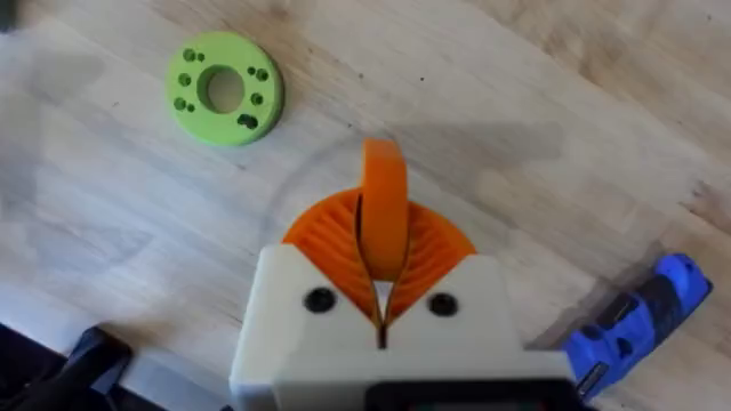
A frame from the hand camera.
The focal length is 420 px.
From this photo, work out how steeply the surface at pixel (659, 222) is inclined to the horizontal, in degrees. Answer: 0 degrees
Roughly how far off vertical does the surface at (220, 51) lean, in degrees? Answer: 90 degrees
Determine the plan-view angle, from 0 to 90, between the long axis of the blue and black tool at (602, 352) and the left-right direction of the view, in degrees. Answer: 43 degrees
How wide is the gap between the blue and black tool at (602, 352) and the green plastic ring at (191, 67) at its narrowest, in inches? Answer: 11.8in
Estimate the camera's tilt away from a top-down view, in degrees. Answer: 10 degrees
